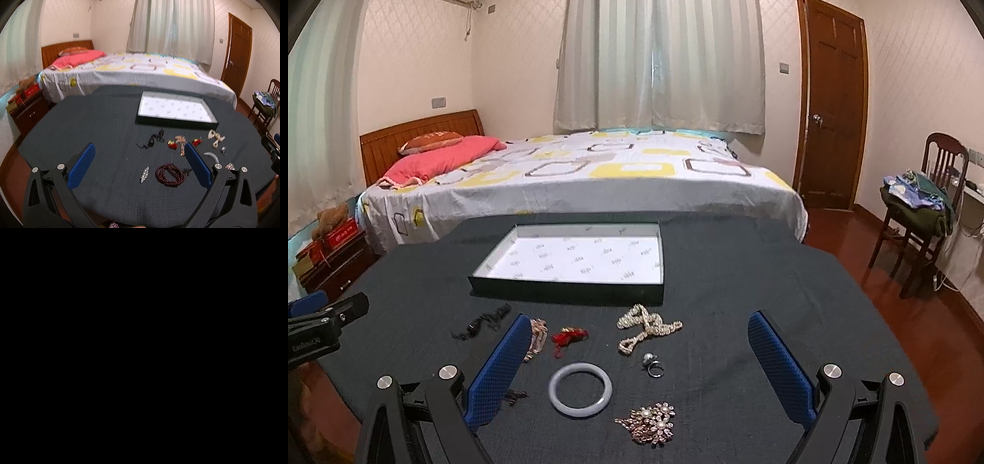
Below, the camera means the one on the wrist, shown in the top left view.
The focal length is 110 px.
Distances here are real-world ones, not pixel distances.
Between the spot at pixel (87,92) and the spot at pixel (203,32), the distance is 2.137 meters.
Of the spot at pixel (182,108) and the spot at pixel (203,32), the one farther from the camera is the spot at pixel (203,32).
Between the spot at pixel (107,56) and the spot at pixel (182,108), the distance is 1.645 meters.
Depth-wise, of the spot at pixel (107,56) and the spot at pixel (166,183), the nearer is the spot at pixel (166,183).
